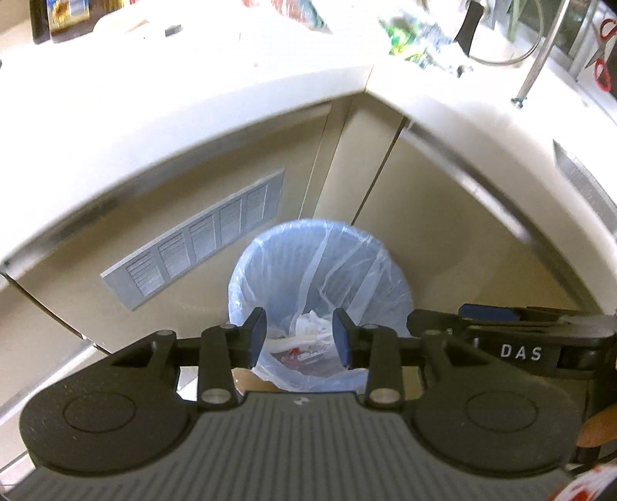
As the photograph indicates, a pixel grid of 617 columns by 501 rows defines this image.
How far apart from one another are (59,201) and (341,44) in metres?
0.306

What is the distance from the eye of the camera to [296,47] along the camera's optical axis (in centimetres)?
22.7

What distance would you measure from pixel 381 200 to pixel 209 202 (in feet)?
0.759

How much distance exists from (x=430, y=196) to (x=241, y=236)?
0.238 metres

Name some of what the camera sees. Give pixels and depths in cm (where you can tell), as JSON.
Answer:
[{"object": "white counter", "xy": [193, 96], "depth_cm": 14.4}, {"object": "clear plastic bag", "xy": [320, 270]}, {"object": "grey vent grille", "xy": [201, 239], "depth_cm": 29.2}]

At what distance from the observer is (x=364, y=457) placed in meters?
0.042

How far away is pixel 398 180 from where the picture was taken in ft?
1.128

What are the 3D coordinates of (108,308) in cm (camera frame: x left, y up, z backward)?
(19.2, -6.5, -23.7)

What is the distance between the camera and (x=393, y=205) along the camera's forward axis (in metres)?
0.371

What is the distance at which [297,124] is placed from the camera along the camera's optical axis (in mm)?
278

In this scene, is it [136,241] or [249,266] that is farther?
[249,266]

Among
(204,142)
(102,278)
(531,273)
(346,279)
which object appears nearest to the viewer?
(204,142)

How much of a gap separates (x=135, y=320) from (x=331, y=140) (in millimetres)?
328

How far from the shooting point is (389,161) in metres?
0.339

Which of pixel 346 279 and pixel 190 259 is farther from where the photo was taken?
pixel 346 279

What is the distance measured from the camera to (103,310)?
0.231 meters

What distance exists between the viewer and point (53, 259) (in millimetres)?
149

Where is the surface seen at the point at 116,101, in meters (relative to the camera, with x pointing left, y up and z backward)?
(0.112, 0.087, -0.133)
